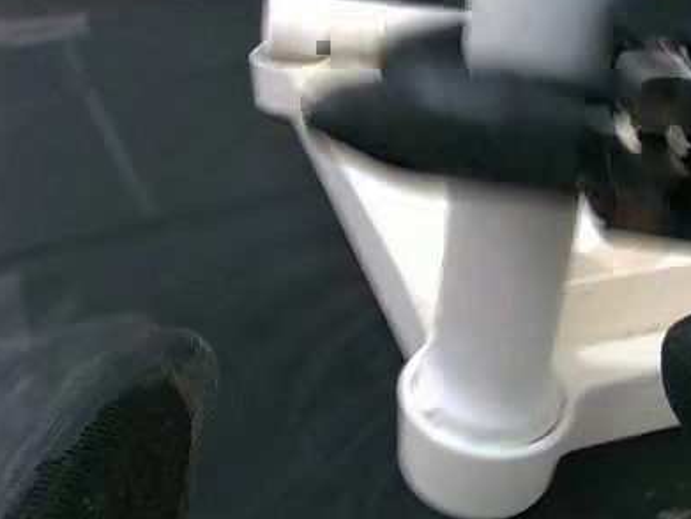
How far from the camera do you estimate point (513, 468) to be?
0.715 ft

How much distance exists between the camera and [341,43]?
0.47 metres

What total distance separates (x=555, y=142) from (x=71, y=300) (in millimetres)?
244

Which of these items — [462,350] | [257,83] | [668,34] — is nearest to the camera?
[668,34]

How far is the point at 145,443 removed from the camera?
0.260 feet

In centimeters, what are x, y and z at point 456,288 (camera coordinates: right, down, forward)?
(3.3, 0.8, 20.9)

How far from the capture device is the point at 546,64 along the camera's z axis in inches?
6.05

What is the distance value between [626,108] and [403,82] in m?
0.05

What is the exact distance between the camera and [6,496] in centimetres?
6.5

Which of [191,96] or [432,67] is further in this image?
[191,96]

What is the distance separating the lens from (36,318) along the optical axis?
0.31 metres

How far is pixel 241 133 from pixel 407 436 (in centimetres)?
27.6

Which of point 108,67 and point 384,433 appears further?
point 108,67

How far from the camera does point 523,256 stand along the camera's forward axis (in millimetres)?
188

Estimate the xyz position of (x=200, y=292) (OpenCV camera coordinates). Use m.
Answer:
(-0.065, 0.015, 0.332)

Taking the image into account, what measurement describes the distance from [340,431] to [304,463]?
1.9cm

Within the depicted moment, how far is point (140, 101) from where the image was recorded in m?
0.49

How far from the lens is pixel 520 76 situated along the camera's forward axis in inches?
6.08

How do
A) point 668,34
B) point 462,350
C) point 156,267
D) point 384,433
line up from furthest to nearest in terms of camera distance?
point 156,267 → point 384,433 → point 462,350 → point 668,34

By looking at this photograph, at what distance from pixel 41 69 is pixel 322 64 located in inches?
8.27

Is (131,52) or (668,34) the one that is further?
(131,52)

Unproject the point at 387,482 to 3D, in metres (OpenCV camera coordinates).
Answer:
(0.015, 0.077, 0.246)

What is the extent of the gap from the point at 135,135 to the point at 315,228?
5.93 inches
